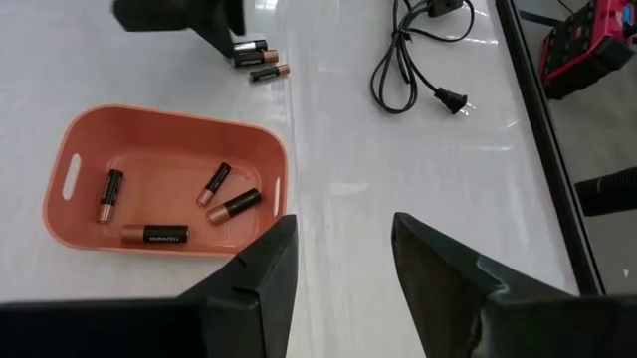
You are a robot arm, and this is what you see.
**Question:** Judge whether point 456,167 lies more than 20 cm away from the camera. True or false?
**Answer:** True

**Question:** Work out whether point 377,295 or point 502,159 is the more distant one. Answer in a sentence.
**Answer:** Comparing point 502,159 and point 377,295, the more distant object is point 502,159.

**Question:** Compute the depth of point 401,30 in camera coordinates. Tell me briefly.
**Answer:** Looking through the camera, point 401,30 is about 40.3 cm away.

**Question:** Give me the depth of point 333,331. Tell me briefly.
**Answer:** The scene depth at point 333,331 is 28.5 cm.

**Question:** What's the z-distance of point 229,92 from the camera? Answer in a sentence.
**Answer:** The estimated depth of point 229,92 from the camera is 32.6 cm.

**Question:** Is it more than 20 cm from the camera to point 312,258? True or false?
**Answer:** True

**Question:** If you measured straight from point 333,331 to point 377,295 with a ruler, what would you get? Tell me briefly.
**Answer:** distance from point 333,331 to point 377,295 is roughly 5.3 cm

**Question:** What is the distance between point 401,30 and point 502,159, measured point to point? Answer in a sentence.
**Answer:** The direct distance between point 401,30 and point 502,159 works out to 20.6 cm.

